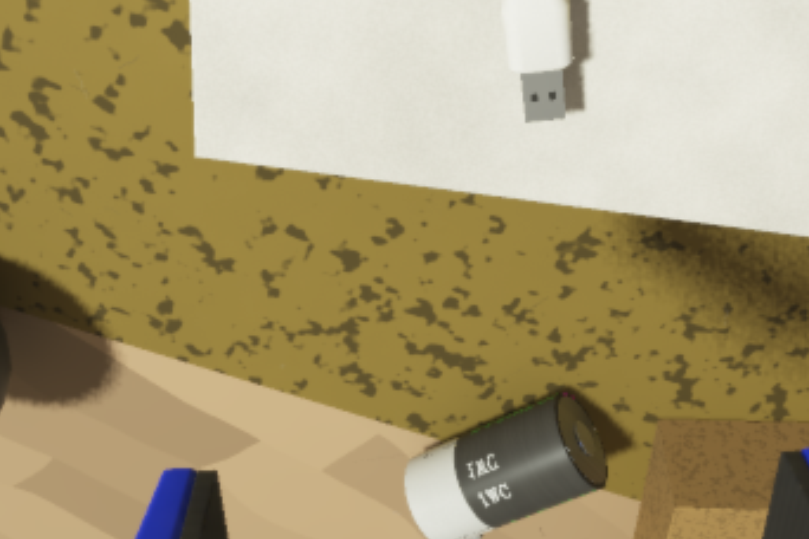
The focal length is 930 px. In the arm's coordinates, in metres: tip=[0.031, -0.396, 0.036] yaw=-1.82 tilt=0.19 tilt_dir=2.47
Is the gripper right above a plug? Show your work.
Plug: pixel (538, 36)
Spot straight below the gripper: (491, 106)
Offset right in the picture: about 0.008 m
Offset up in the picture: about 0.022 m
Picture right, in the arm's axes = (cos(yaw), sin(yaw)) = (cos(-1.82), sin(-1.82)) = (-0.247, -0.969)
Picture up, in the arm's axes = (-sin(yaw), cos(yaw)) = (0.969, -0.247)
Move = offset right * picture right + offset up * picture up = 0.008 * (-0.247, -0.969) + 0.022 * (0.969, -0.247) = (0.019, -0.013) m
New position = tip + move = (0.031, -0.396) + (0.019, -0.013) = (0.050, -0.409) m
Length of the move = sqrt(0.019^2 + (-0.013)^2) = 0.023 m
Lined up (within 0.02 m)? 0.023 >= 0.02, so no
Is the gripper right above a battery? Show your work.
Battery: pixel (507, 471)
Spot straight below the gripper: (491, 106)
Offset right in the picture: about 0.010 m
Offset up in the picture: about -0.146 m
Picture right, in the arm's axes = (cos(yaw), sin(yaw)) = (cos(-1.82), sin(-1.82)) = (-0.247, -0.969)
Picture up, in the arm's axes = (-sin(yaw), cos(yaw)) = (0.969, -0.247)
Move = offset right * picture right + offset up * picture up = 0.010 * (-0.247, -0.969) + (-0.146) * (0.969, -0.247) = (-0.144, 0.026) m
New position = tip + move = (0.031, -0.396) + (-0.144, 0.026) = (-0.113, -0.370) m
Length of the move = sqrt((-0.144)^2 + 0.026^2) = 0.146 m
Lined up (within 0.02 m)? 0.146 >= 0.02, so no
